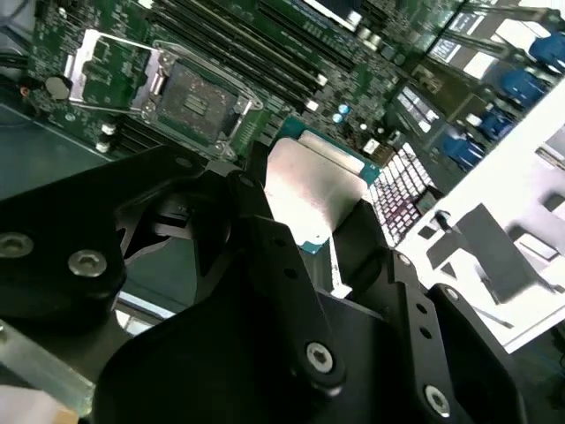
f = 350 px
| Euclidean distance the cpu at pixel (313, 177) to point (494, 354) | 87 mm |
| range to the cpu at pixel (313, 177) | 146 mm |
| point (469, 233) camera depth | 325 mm |
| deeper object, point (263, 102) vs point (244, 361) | point (263, 102) |
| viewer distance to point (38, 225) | 66 mm |
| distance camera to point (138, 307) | 239 mm |
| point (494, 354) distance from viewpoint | 91 mm |
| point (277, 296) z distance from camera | 72 mm |
